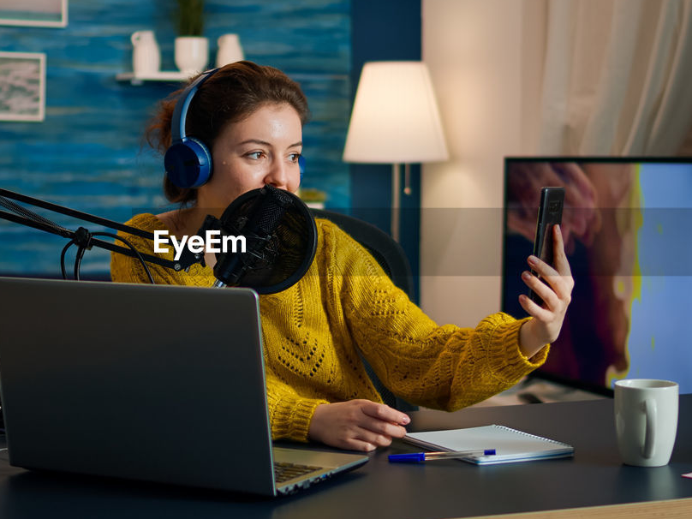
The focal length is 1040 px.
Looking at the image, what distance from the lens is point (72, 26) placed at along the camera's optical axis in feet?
11.9

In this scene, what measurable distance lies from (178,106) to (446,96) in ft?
8.41

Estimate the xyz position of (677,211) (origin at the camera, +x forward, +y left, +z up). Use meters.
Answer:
(2.29, -0.72, 0.11)

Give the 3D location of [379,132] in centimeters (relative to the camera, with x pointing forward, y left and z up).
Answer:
(362, -12, 44)

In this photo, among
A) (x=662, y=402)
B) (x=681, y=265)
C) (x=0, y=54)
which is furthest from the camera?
(x=0, y=54)

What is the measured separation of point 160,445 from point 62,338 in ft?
0.51

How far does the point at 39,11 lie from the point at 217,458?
291 cm

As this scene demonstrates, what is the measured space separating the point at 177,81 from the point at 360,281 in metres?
2.19

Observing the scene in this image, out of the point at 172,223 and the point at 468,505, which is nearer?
the point at 468,505

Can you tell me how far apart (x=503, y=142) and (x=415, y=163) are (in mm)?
529

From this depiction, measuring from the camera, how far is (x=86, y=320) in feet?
3.53

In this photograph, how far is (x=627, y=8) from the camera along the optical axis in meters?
2.79

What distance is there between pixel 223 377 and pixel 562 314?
48 centimetres

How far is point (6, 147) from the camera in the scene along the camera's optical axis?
3572mm

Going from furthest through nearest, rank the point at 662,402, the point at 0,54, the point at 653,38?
the point at 0,54, the point at 653,38, the point at 662,402

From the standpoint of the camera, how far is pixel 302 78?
392 centimetres

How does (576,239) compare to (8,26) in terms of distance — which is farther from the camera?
(8,26)

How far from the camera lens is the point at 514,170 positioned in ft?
8.90

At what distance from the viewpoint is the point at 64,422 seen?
1129mm

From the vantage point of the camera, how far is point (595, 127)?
2912 mm

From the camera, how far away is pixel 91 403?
1.10m

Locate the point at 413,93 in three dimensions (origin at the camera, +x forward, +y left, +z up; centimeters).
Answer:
(365, -24, 58)

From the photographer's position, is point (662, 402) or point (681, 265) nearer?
point (662, 402)
